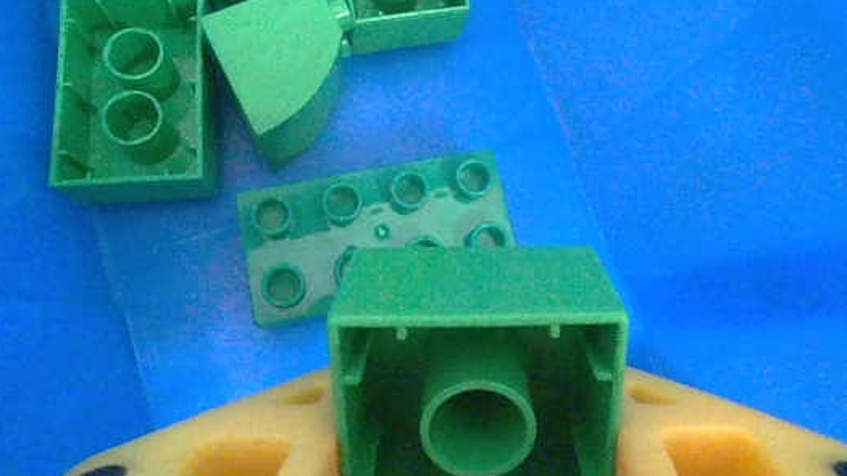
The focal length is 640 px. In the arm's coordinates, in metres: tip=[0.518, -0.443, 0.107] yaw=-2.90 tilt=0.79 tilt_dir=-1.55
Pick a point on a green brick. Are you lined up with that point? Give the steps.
Green brick: pixel (479, 381)
Spot straight below the gripper: (473, 402)
Offset right in the image ≈ -0.004 m
Offset up in the image ≈ 0.003 m
Image right, in the arm's axes = (cos(yaw), sin(yaw)) = (cos(-2.90), sin(-2.90)) = (-0.971, -0.239)
Image up, in the arm's axes = (-sin(yaw), cos(yaw)) = (0.239, -0.971)
Move = offset right × image right + offset up × image up = -0.004 × (-0.971, -0.239) + 0.003 × (0.239, -0.971) = (0.005, -0.002) m
Target = tip + move = (0.518, -0.443) + (0.005, -0.002) = (0.523, -0.445) m
Length of the move = √(0.005² + (-0.002)²) = 0.005 m
Lined up (within 0.02 m)? 0.005 < 0.02, so yes
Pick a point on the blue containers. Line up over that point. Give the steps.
Blue containers: pixel (715, 18)
Spot straight below the gripper: (473, 402)
Offset right in the image ≈ 0.045 m
Offset up in the image ≈ 0.066 m
Image right, in the arm's axes = (cos(yaw), sin(yaw)) = (cos(-2.90), sin(-2.90)) = (-0.971, -0.239)
Image up, in the arm's axes = (-sin(yaw), cos(yaw)) = (0.239, -0.971)
Move = offset right × image right + offset up × image up = 0.045 × (-0.971, -0.239) + 0.066 × (0.239, -0.971) = (-0.028, -0.075) m
Target = tip + move = (0.518, -0.443) + (-0.028, -0.075) = (0.490, -0.518) m
Length of the move = √((-0.028)² + (-0.075)²) = 0.080 m
Already lined up (within 0.02 m)? 0.080 ≥ 0.02, so no
